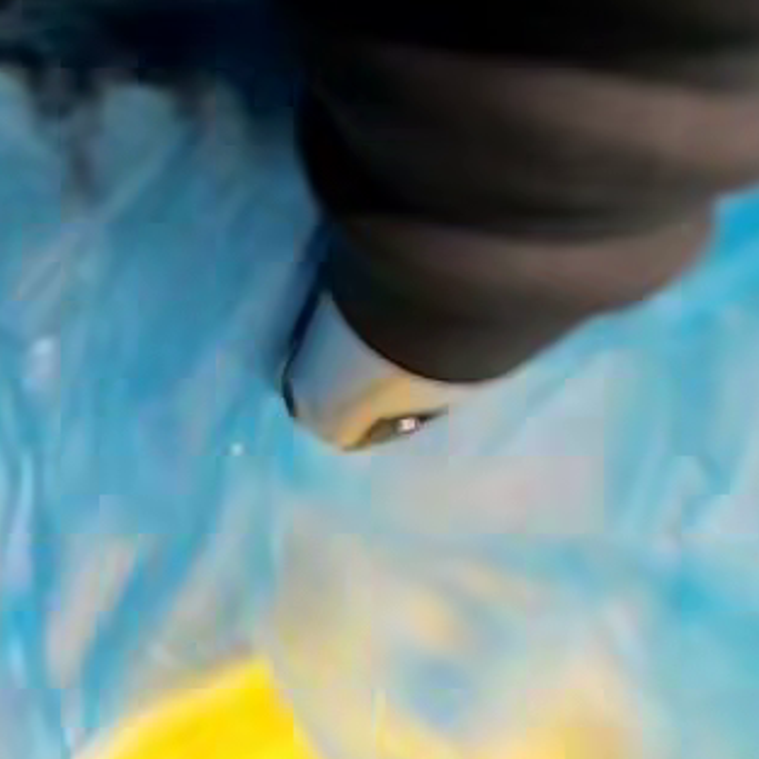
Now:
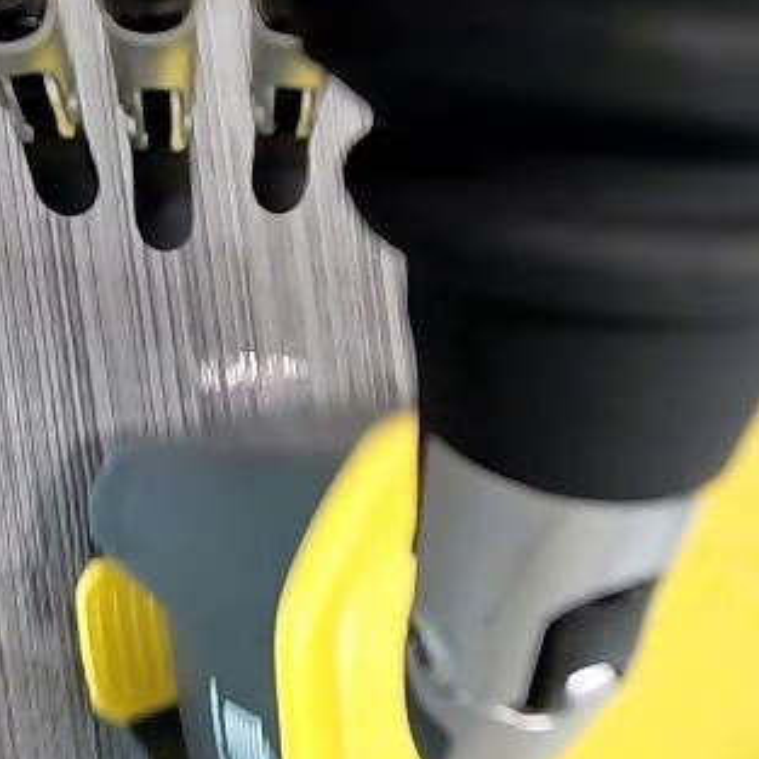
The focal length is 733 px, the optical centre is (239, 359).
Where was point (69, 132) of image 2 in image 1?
moved
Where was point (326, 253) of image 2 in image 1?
hidden
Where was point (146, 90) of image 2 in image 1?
moved
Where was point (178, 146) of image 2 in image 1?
moved
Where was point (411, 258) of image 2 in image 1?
on the gripper
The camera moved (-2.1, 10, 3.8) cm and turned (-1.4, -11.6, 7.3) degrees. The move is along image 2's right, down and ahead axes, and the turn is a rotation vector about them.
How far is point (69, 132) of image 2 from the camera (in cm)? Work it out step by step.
Match in image 1: it moved, so can't triangulate
Depth by eye ≈ 15.1 cm
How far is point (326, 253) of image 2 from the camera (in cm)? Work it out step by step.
Match in image 1: hidden, so can't triangulate
Depth by eye ≈ 68.7 cm
